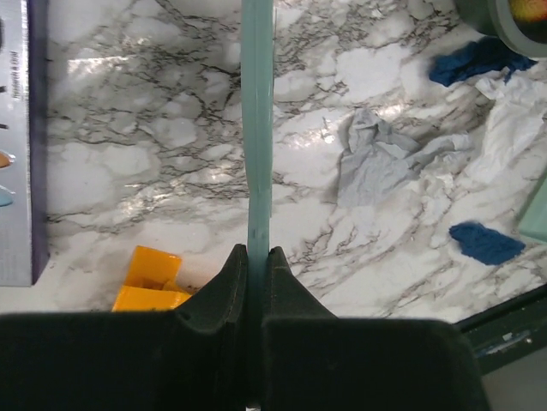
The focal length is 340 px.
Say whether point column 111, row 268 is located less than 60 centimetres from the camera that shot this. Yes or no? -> yes
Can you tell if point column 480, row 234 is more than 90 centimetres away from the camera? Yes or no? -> no
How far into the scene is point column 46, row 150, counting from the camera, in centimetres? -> 23.4 centimetres
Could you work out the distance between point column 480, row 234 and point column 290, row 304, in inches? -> 15.3 inches
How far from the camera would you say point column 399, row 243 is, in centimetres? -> 36.2 centimetres
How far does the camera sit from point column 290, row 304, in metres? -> 0.083 metres
